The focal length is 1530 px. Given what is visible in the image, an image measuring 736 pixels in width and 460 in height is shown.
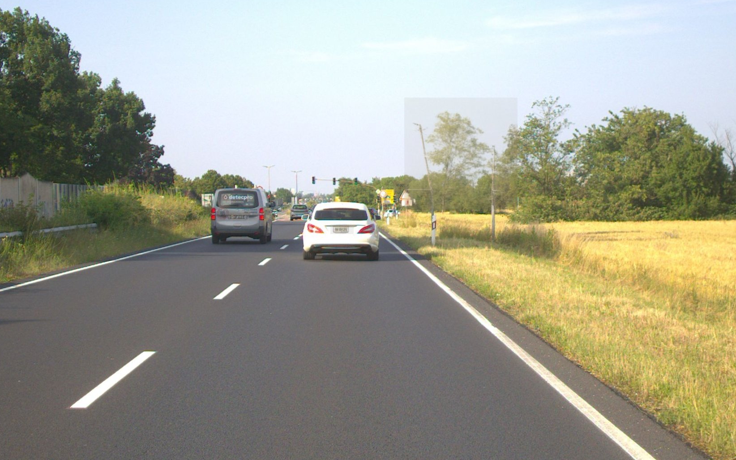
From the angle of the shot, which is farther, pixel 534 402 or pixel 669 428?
pixel 534 402

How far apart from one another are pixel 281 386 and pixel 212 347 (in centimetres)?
328

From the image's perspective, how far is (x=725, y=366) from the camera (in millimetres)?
14192

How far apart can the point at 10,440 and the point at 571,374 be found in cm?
556

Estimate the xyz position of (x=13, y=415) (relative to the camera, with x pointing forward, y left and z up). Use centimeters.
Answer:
(1076, 248, -129)

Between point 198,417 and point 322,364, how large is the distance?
11.1ft

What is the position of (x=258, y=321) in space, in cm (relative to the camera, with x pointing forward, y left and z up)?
(1909, 136, -113)

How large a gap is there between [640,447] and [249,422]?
2.68 meters

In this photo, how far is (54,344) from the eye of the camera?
15.7 meters

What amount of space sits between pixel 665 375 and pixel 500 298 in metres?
11.0

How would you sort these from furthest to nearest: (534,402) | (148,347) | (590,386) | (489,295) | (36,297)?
(489,295) > (36,297) > (148,347) > (590,386) > (534,402)

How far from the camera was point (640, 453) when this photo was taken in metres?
9.18

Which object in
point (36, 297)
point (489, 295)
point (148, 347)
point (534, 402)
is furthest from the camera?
point (489, 295)

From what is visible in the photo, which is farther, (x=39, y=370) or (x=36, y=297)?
(x=36, y=297)

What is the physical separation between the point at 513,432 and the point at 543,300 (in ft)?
43.6

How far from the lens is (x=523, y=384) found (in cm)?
1259

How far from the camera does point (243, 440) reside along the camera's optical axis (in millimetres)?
9751

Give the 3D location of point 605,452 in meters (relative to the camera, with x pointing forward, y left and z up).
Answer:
(9.35, -1.45, -1.34)

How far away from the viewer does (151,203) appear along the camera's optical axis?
56424 millimetres

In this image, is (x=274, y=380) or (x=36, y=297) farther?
(x=36, y=297)

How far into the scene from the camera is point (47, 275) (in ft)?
94.4

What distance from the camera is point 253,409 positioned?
1111 centimetres

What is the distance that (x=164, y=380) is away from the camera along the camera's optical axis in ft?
42.2
